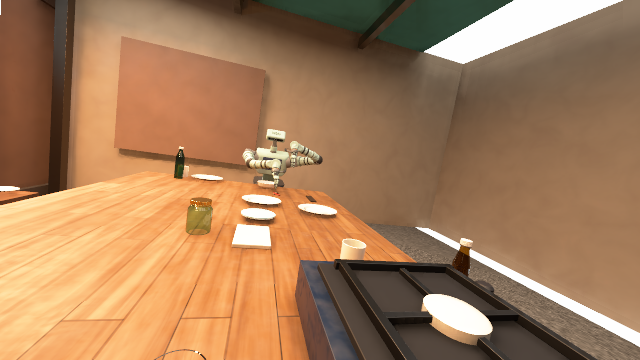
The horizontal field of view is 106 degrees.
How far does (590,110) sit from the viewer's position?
2748mm

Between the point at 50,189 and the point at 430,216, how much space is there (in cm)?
605.5

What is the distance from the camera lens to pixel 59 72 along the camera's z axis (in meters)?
2.942

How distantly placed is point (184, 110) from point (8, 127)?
1.793 meters

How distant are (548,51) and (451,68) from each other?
5.015 feet

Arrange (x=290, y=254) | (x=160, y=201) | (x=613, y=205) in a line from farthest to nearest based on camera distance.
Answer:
(x=613, y=205)
(x=160, y=201)
(x=290, y=254)

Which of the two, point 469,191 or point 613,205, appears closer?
point 613,205

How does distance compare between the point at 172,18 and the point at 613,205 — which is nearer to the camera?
the point at 613,205

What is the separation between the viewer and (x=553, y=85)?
3.135 metres

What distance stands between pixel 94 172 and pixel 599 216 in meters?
6.306

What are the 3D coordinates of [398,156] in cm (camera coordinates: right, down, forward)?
(149.7, -44.8, 460.1)

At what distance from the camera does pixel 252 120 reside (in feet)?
12.377

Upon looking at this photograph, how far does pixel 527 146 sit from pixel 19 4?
6.432 m

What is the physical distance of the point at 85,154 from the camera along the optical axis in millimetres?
3418

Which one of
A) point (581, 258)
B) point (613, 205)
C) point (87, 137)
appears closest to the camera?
point (613, 205)

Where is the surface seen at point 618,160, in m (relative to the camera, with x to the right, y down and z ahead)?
(3.074, -0.201, 2.485)

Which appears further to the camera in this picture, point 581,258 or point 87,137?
point 87,137

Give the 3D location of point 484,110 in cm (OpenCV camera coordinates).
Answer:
(277.6, -117.3, 407.3)

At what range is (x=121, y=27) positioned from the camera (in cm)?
331.3

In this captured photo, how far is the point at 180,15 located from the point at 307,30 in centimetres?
184.9

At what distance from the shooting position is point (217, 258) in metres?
0.771

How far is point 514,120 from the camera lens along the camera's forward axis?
356.5 cm

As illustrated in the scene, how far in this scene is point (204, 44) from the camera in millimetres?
3577
